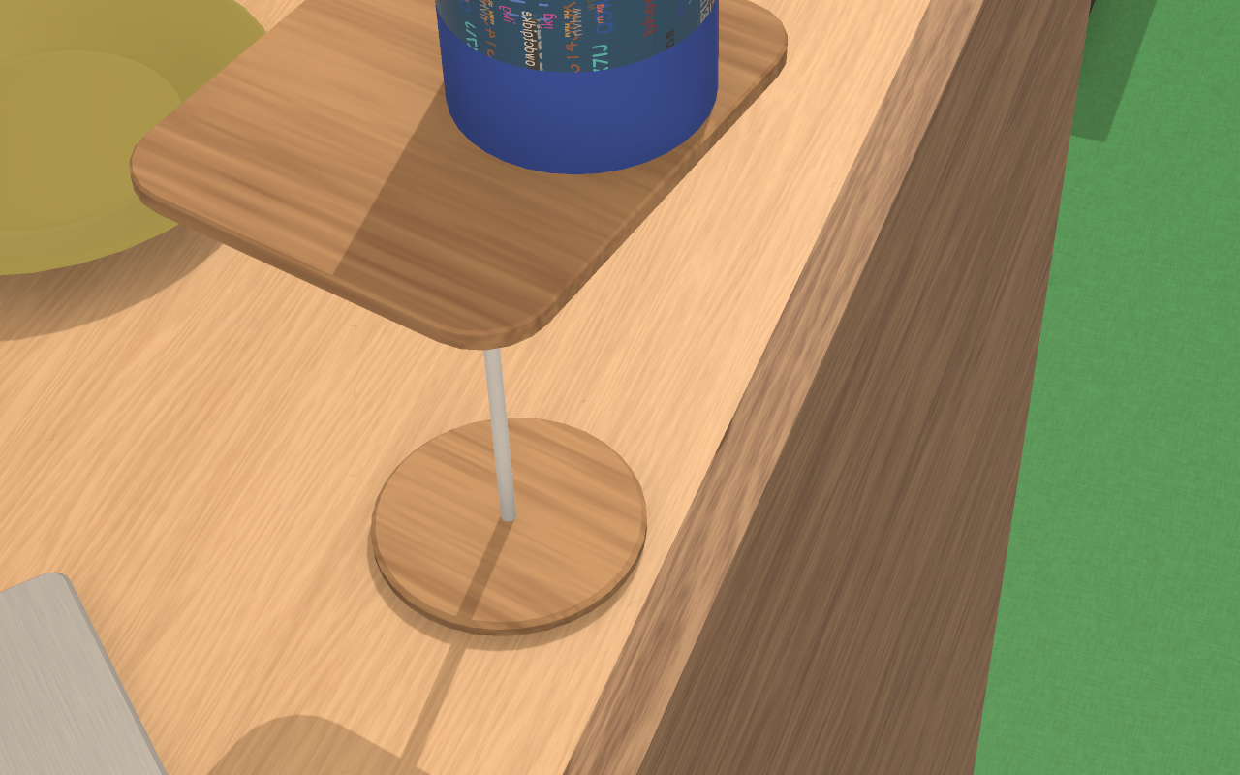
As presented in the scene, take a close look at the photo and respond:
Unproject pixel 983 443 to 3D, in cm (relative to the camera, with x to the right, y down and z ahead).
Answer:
(20.9, 3.2, 128.1)

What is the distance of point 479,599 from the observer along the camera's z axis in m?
0.842

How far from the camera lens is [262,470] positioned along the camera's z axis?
90.1 centimetres

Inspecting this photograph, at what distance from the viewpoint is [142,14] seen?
109.1 centimetres

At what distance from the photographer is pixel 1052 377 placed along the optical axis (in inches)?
85.05

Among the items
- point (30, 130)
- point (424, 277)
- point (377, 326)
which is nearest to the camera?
point (424, 277)

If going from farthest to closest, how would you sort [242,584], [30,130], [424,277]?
[30,130], [242,584], [424,277]

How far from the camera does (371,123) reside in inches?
27.93

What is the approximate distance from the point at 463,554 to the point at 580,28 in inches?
10.72

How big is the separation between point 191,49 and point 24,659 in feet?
1.191

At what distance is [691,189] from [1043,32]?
208 mm

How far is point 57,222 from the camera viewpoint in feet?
3.286

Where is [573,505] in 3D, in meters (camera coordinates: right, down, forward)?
(-0.018, 0.046, 0.873)

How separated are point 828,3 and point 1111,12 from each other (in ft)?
5.048

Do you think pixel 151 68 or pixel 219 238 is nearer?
pixel 219 238

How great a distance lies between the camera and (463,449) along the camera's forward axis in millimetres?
895

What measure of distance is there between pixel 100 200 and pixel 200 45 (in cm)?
10.7

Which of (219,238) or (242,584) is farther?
(242,584)

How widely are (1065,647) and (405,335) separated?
3.688 feet

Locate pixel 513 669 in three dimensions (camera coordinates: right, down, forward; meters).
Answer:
(-0.039, 0.105, 0.829)

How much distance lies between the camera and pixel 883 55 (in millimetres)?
1073

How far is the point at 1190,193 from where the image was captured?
233.6cm

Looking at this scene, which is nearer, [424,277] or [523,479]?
[424,277]
